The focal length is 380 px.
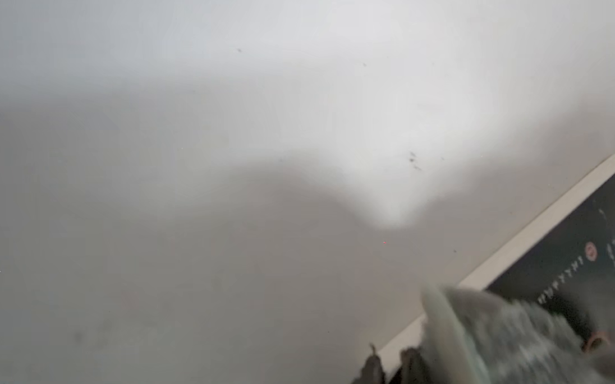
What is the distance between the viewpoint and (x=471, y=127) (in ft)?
0.413

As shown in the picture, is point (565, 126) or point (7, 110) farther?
point (565, 126)

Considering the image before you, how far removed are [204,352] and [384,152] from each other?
0.068 meters

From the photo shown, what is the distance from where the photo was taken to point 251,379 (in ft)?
0.335

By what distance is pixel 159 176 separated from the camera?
0.328 feet

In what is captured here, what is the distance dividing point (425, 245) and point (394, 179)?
0.022 meters

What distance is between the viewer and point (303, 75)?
0.364 ft

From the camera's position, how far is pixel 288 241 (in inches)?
4.19

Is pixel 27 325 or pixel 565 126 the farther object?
pixel 565 126

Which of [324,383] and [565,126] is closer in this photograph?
[324,383]

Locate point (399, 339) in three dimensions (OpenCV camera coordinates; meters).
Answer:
(0.028, 0.040, 0.111)

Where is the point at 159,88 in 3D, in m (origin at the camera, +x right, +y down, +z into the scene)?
(-0.035, -0.024, 0.101)

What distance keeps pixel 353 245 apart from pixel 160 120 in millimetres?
59

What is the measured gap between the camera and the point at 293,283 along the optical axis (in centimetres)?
10.6

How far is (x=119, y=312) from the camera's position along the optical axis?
0.316 feet

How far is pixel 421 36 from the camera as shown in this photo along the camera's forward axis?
124 millimetres

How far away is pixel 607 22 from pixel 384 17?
0.421 ft
